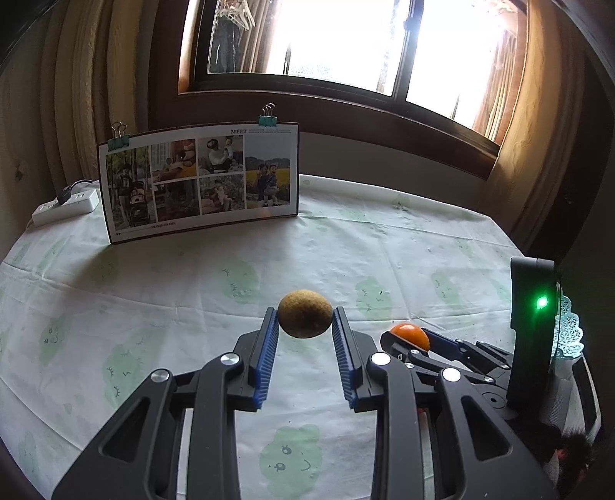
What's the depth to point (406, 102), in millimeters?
Approximately 667 millimeters.
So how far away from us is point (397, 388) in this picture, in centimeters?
Looks like 6.0 centimeters.
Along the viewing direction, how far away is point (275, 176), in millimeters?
It's roughly 330 millimeters from the lens.
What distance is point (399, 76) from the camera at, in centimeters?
Maybe 60.8 centimeters.
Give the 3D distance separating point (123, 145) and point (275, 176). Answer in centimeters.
That's roughly 22.7 centimeters.
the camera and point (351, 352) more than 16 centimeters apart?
no
